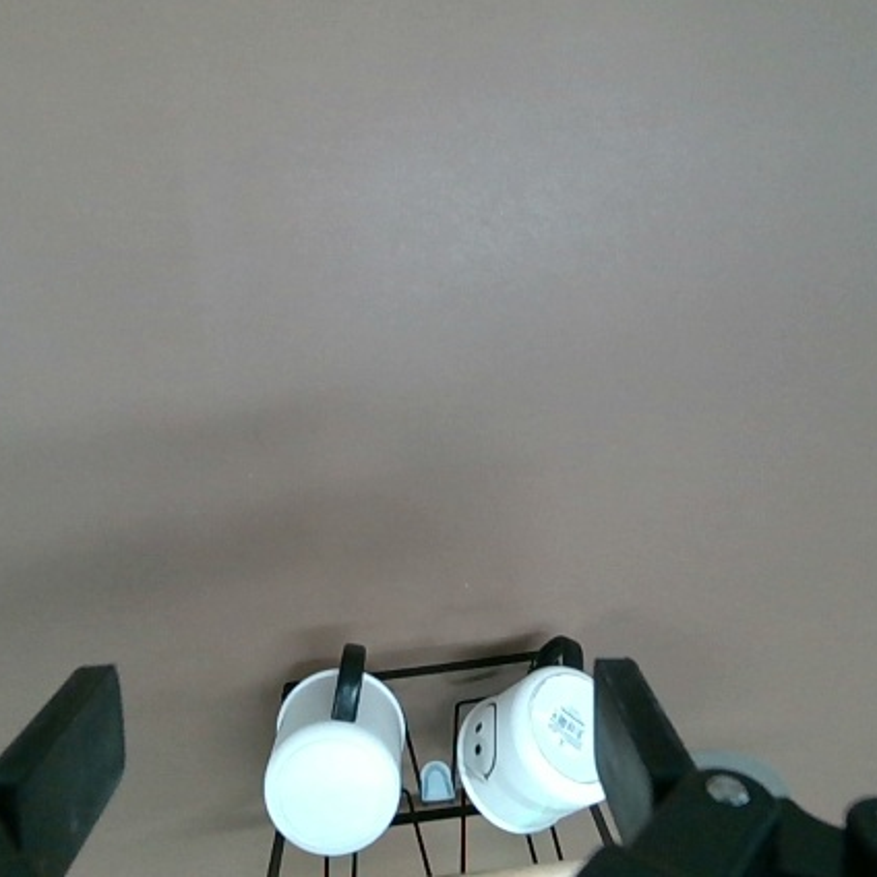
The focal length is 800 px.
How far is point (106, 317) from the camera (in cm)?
60.5
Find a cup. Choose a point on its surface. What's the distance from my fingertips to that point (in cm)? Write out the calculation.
Where the fingertips would meet: at (360, 675), depth ≈ 16.4 cm
Cup: at (336, 758), depth ≈ 51.0 cm
Forward = object depth - fingertip depth = 51.0 - 16.4 = 34.6 cm
Right of the fingertips ≈ -3.8 cm
Down from the fingertips ≈ 18.0 cm
Total distance = √(forward² + right² + down²) = √(34.6² + (-3.8)² + 18.0²) = 39.2 cm
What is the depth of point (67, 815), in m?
0.125
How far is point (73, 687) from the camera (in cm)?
13.7
